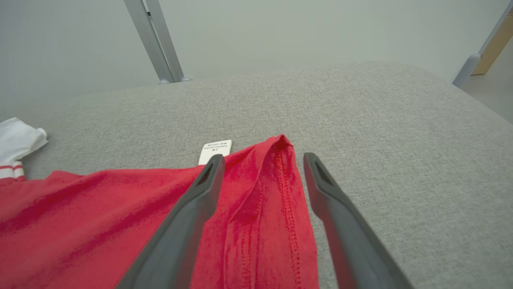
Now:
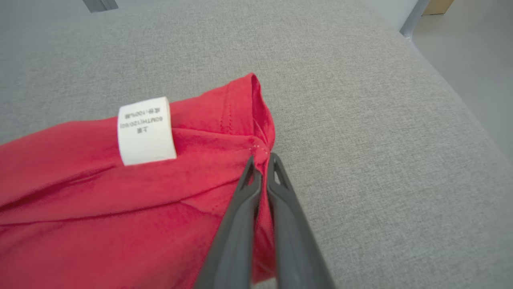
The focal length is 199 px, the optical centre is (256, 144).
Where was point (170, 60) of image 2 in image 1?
[259, 134]
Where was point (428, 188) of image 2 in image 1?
out of view
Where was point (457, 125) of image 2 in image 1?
out of view
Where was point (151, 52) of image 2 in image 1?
[238, 126]
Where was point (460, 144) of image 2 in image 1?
out of view
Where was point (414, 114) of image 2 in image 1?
out of view
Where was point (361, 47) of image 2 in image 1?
[457, 122]
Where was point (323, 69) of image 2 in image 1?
[427, 147]
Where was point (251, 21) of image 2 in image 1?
[331, 95]
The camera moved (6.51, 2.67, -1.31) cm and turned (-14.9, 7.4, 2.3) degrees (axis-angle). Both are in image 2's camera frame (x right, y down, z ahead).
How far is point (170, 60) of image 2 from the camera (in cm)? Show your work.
Same point in image 1: (259, 134)
Lens distortion: small
Without the rotation = (259, 134) rotated by (14.9, -7.4, -2.3) degrees = (231, 80)
Shift in x = 231 − 170 = 61 px
Pixels from centre = 231 − 256 = -25 px
Depth = (focal length × move right − pixels from centre × move ahead) ÷ shift = (199 × 6.51 − (-25) × (-1.31)) ÷ 61 = (1295.49 − 32.75) ÷ 61 = 1262.74 ÷ 61 = 20.7 cm
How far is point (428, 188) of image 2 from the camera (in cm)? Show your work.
Same point in image 1: out of view, so can't triangulate
Estimated depth ≈ 15.5 cm
